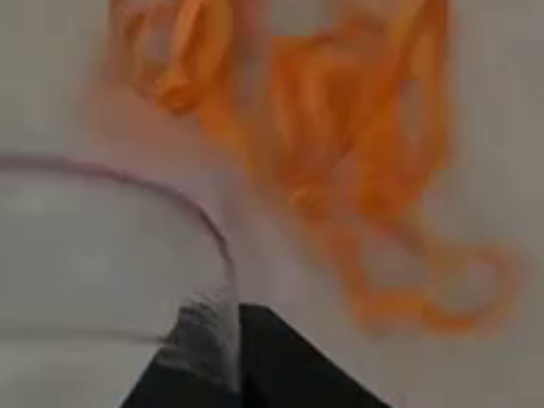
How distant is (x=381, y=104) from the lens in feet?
0.971

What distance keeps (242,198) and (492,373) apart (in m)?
0.099

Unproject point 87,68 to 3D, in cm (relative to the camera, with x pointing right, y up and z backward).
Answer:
(-6.9, 5.0, -32.6)

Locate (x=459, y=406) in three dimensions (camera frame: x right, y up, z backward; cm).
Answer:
(5.9, -6.5, -29.9)

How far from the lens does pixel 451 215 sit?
0.299 metres

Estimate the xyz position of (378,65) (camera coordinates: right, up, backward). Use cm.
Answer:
(3.3, 4.5, -29.7)

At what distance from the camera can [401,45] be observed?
293 millimetres

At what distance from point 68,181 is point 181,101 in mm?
56

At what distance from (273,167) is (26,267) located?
103 millimetres

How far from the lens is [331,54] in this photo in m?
0.300

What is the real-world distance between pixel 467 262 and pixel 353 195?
0.137 feet

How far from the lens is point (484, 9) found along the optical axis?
0.296 meters

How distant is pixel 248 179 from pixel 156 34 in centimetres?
6.2

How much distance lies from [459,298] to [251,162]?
8.1 centimetres

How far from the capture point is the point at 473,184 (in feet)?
0.976

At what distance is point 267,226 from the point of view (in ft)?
1.023

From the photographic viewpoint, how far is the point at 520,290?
29.5cm

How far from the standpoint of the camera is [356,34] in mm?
301
